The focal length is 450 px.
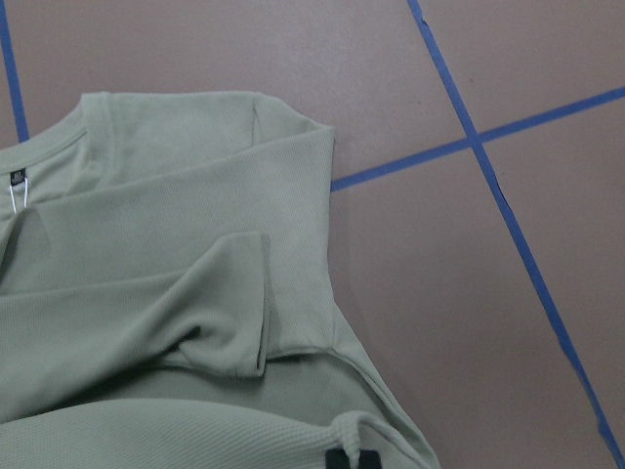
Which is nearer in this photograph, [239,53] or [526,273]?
[526,273]

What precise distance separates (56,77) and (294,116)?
23.8 centimetres

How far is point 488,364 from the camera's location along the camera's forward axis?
0.364 metres

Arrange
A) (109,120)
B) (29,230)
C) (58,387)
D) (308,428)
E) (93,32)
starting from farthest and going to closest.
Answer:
(93,32) > (109,120) > (29,230) > (58,387) > (308,428)

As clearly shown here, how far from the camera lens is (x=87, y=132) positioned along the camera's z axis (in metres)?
0.420

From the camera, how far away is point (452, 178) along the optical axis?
40.4 centimetres

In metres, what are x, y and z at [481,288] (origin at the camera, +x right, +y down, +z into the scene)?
(0.141, 0.047, 0.379)

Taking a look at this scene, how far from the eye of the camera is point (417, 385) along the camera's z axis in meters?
0.360

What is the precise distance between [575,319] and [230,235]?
0.294m

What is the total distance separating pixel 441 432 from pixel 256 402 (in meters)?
0.147

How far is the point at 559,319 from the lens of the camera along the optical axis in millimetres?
371

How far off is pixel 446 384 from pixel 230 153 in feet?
0.885

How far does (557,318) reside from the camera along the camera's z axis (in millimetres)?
372

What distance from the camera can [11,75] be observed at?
44.0 centimetres

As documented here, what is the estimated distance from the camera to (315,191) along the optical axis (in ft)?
1.293

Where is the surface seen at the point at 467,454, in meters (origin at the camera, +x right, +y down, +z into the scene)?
(0.119, 0.171, 0.348)

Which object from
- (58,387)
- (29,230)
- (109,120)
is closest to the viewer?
(58,387)

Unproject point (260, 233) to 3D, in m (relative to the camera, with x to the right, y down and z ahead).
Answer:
(-0.046, 0.000, 0.388)

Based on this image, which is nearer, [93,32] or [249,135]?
[249,135]

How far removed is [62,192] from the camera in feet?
1.335

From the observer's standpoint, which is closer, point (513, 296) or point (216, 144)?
point (513, 296)

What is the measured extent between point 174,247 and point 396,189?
201 mm
